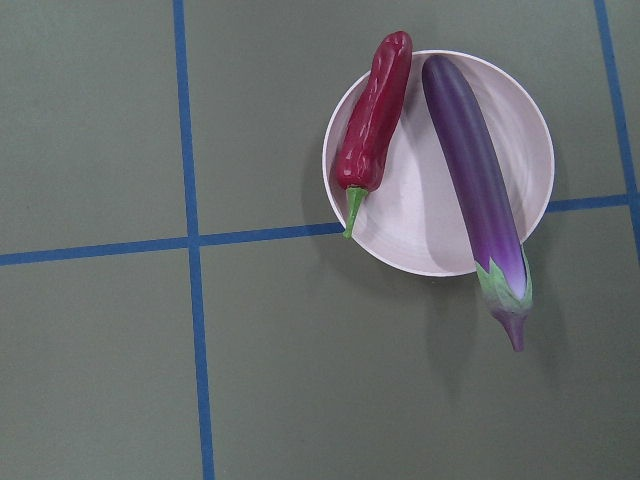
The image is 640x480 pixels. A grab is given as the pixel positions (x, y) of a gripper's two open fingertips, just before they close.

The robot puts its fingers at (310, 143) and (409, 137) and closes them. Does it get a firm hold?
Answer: Yes

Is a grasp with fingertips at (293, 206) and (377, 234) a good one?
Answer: No

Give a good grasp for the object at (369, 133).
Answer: [[316, 130], [399, 152]]

